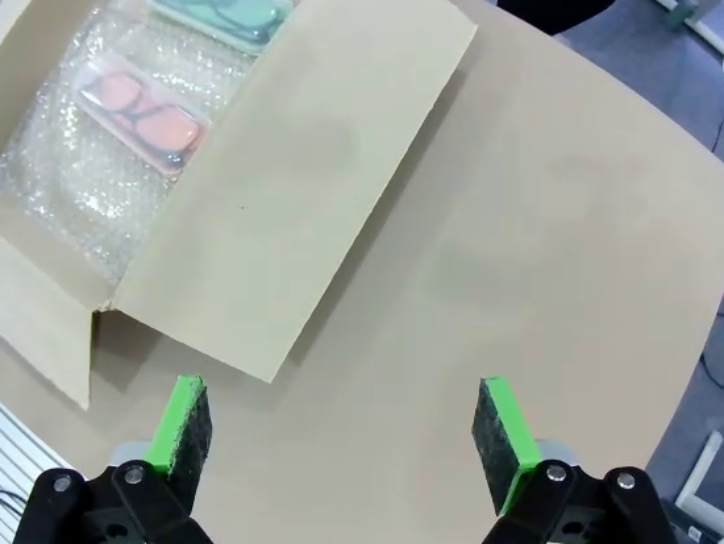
1. Tell me if the surface at column 579, row 140 is beyond 30 inches from the camera.
no
2. distance from camera to the surface at column 416, row 493, in inches? Leave out the unit.
14.9
3. depth from camera for the surface at column 265, row 79
(in inches) Leave out the unit.
12.0
